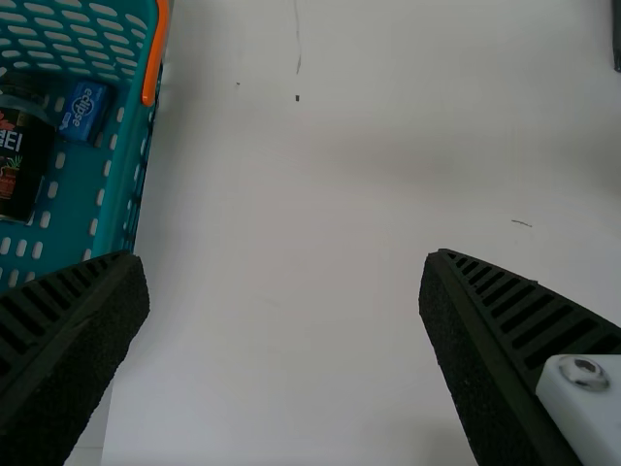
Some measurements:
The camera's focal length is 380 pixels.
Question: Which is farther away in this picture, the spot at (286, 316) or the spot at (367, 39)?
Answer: spot at (367, 39)

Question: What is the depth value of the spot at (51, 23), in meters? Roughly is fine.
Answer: 0.38

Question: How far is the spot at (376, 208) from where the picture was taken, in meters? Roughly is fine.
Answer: 0.36

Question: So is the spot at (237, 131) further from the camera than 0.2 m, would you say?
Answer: Yes

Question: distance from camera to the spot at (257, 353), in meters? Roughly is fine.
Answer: 0.33

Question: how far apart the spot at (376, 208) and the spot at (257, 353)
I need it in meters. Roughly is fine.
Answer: 0.17

